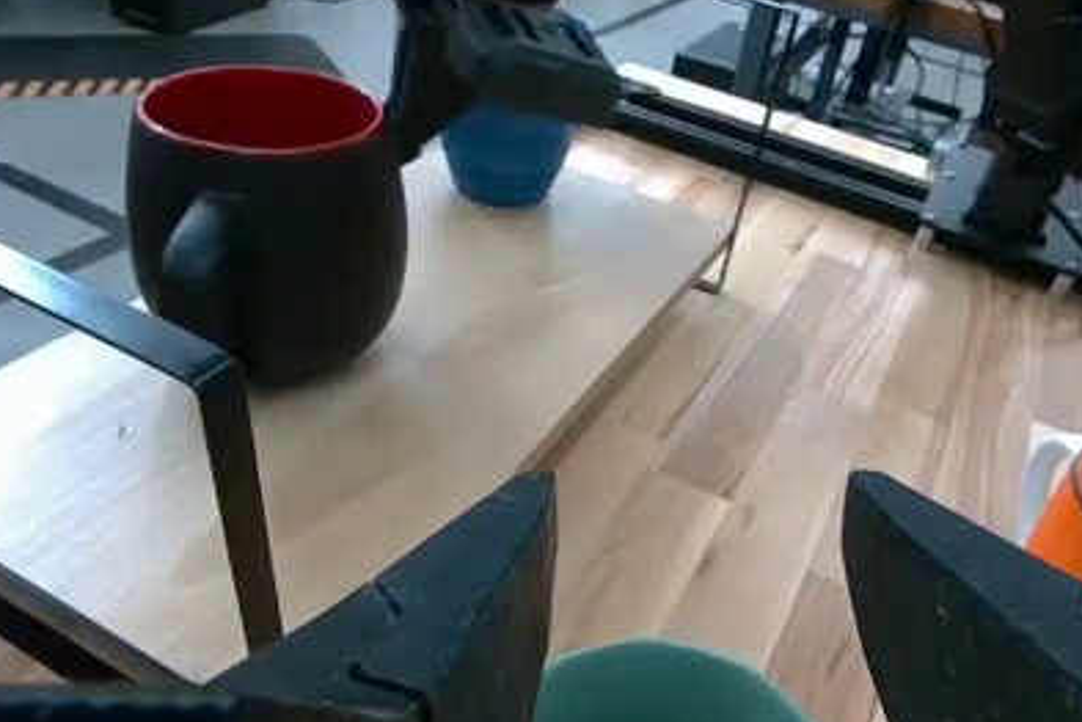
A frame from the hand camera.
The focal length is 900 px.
**Quick one: the dark mug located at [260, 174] wider than 20 cm? Write 1 for yes and 0 for no.**
0

**Tell me: right or left, which way does the dark mug have to move to be centred across the width of the photo?**
right

